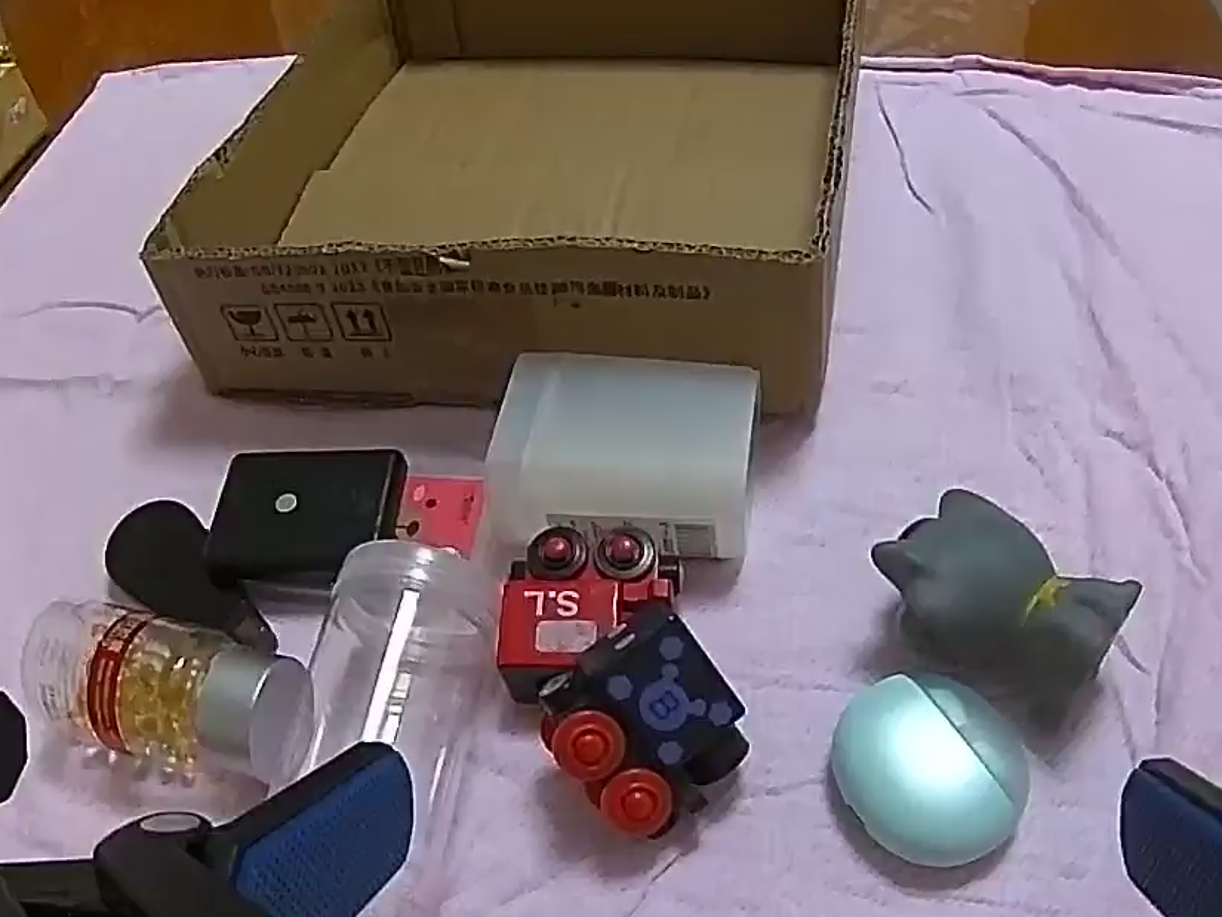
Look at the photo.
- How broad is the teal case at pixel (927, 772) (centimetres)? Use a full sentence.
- The real width of the teal case at pixel (927, 772) is roughly 5.9 cm.
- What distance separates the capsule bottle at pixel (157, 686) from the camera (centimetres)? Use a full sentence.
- The capsule bottle at pixel (157, 686) sits 28.7 cm from the camera.
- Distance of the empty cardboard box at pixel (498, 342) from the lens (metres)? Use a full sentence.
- The z-distance from the camera to the empty cardboard box at pixel (498, 342) is 0.377 m.
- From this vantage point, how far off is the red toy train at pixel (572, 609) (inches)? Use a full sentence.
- Measured from the camera, the red toy train at pixel (572, 609) is 12.6 in away.
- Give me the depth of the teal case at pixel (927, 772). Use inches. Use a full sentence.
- Seen from the camera, the teal case at pixel (927, 772) lies at a depth of 11.7 in.
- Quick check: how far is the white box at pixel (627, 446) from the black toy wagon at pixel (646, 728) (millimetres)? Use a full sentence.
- The straight-line distance between the white box at pixel (627, 446) and the black toy wagon at pixel (646, 728) is 96 mm.
